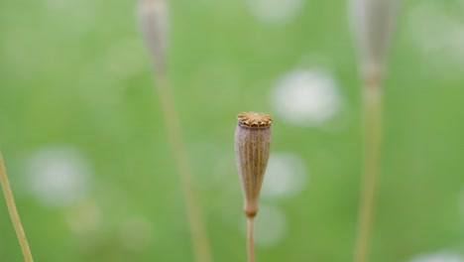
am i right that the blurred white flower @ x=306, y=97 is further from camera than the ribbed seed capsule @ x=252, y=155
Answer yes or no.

Yes

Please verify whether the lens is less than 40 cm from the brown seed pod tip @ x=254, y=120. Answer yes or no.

Yes

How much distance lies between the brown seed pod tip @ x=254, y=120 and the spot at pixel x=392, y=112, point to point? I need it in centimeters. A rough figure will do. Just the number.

40

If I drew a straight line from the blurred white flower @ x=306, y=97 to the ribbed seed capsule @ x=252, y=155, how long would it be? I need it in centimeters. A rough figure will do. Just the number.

33

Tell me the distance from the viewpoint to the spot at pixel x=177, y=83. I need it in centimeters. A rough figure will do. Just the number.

63

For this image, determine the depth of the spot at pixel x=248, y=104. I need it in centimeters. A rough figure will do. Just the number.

60

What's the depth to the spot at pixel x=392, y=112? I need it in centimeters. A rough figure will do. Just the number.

59

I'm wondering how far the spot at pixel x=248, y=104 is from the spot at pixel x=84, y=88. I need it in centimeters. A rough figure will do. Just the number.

10

